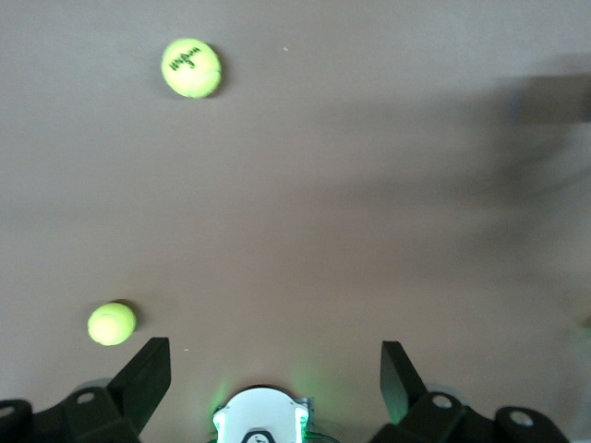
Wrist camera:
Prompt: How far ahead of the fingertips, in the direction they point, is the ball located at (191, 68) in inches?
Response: 10.9in

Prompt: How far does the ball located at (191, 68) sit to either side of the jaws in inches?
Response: Left: 4.6in

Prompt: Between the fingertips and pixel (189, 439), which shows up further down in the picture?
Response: Pixel (189, 439)

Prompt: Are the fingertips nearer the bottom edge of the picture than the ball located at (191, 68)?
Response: Yes

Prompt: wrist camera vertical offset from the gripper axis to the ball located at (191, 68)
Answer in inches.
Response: Up: 8.8in

